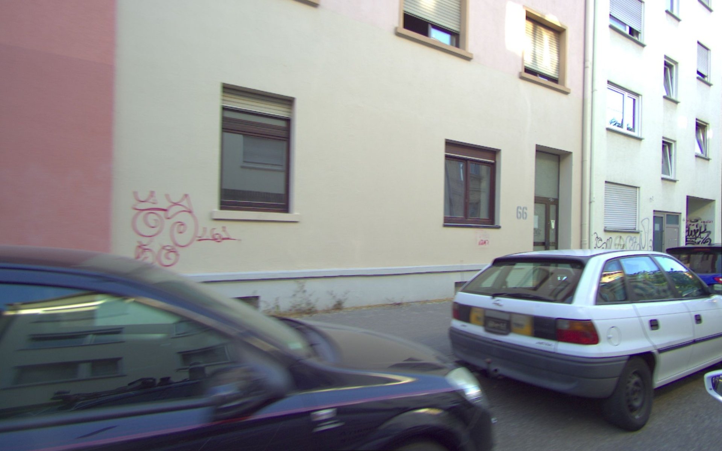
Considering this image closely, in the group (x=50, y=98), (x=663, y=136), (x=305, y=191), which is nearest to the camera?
(x=50, y=98)

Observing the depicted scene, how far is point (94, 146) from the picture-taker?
449 cm

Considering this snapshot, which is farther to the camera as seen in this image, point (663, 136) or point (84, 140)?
point (663, 136)

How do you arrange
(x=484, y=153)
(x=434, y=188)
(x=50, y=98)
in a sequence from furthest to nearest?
1. (x=484, y=153)
2. (x=434, y=188)
3. (x=50, y=98)

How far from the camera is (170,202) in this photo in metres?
5.01

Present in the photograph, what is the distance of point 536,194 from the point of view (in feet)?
31.3

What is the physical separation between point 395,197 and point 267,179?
4.69 meters

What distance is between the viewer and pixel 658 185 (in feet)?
40.4

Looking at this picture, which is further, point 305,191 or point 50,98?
point 305,191

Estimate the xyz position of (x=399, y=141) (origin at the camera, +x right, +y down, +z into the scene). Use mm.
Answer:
(655, -1549, 6886)

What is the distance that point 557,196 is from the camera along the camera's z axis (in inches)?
389

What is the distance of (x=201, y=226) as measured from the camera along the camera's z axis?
5206mm

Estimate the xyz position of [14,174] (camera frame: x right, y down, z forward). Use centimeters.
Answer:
(-393, -58, 416)

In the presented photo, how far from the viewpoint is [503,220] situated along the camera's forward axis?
840 centimetres

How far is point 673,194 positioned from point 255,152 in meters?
14.1

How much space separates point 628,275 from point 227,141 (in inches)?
393

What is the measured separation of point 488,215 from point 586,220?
3.60m

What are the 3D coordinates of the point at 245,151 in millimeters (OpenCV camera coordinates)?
(-3227, -2005, 10076)

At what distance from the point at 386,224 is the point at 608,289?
3.93 metres

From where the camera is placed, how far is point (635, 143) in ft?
37.5

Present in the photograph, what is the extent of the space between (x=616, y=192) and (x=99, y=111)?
41.4 feet

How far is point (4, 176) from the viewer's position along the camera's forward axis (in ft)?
13.5
